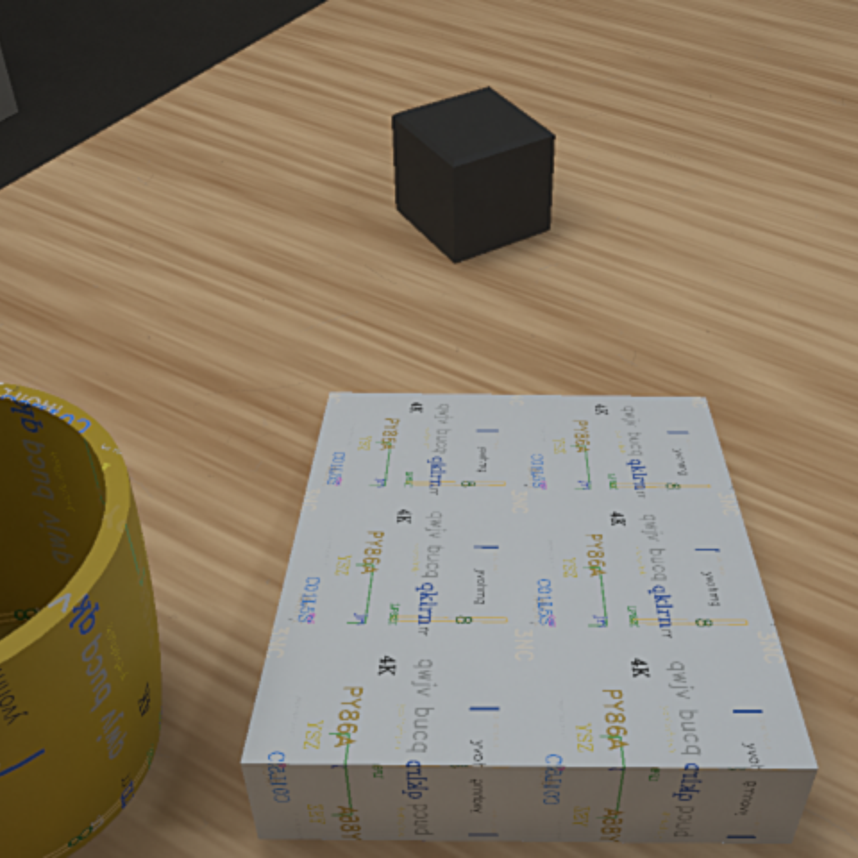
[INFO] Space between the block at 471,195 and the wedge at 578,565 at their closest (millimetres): 65
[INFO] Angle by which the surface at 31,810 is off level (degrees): 84
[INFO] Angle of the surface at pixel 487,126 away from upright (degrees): 90
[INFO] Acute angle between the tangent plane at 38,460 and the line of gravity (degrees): 2
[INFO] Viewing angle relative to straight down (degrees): 48
